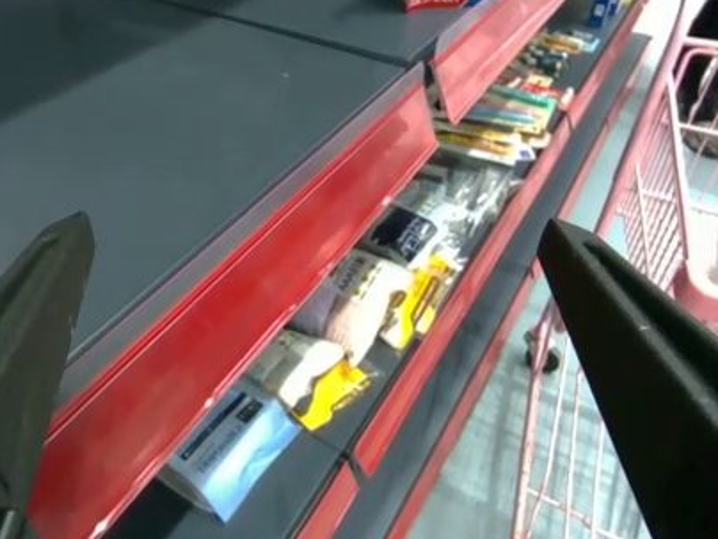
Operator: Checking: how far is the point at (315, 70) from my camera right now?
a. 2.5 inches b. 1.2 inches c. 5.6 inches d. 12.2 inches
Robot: d
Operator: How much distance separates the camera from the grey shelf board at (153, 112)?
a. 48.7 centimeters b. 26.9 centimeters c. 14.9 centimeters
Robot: b
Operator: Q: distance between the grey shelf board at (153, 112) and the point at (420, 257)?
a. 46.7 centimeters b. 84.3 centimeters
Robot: a
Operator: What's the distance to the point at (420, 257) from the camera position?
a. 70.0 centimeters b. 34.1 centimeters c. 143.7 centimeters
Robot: a
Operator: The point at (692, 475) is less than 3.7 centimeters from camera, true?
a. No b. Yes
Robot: a
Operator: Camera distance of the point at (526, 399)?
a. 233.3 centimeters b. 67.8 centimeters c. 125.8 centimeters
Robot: c
